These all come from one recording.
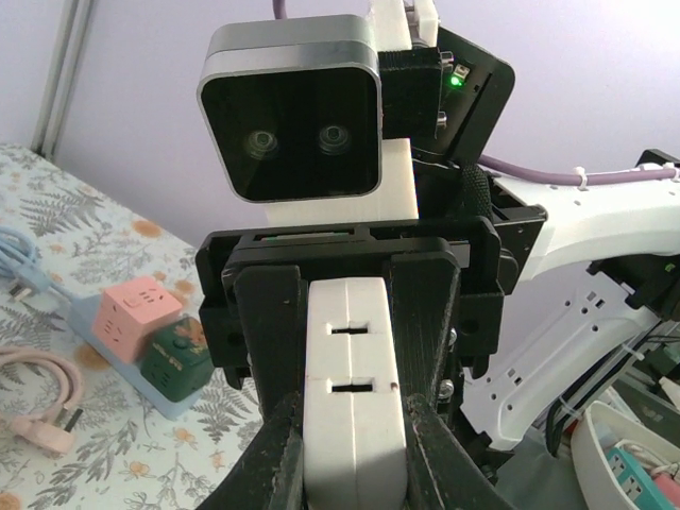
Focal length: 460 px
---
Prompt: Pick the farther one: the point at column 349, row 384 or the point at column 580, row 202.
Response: The point at column 580, row 202.

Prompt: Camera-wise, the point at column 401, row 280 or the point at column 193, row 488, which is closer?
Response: The point at column 401, row 280.

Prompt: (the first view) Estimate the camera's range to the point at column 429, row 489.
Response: About 5.9 cm.

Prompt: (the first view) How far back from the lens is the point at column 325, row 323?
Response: About 9.2 cm.

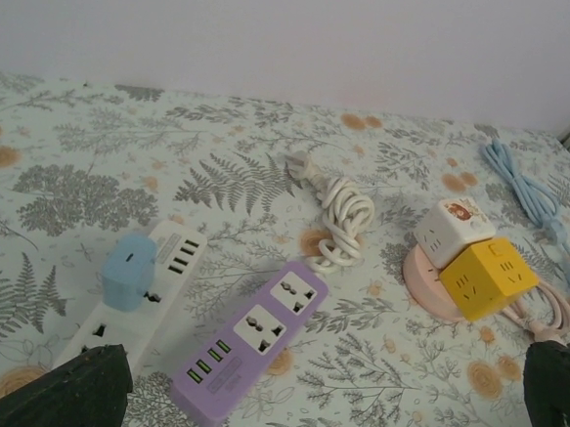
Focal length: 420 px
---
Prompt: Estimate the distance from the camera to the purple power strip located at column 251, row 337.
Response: About 34.8 cm.

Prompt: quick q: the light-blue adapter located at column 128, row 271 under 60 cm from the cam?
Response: Yes.

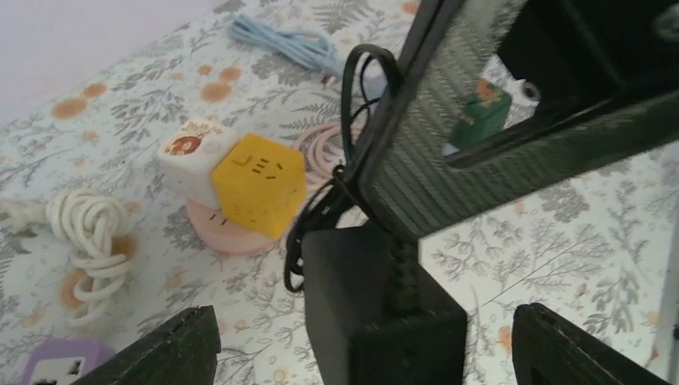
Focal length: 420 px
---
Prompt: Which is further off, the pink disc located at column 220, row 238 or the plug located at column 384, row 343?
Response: The pink disc.

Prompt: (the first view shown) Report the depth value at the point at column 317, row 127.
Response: About 11.7 cm.

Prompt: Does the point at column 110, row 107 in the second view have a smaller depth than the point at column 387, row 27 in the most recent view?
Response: Yes.

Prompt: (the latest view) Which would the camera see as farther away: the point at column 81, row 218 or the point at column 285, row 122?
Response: The point at column 285, row 122.

